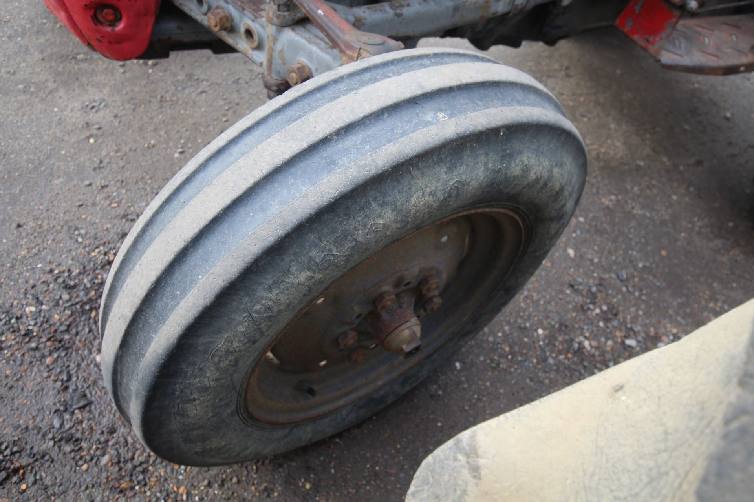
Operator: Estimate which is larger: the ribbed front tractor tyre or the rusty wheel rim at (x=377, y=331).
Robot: the ribbed front tractor tyre
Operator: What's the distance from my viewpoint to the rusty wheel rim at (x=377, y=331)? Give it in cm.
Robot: around 98.8 centimeters
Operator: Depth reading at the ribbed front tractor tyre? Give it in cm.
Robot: around 74.6 centimeters
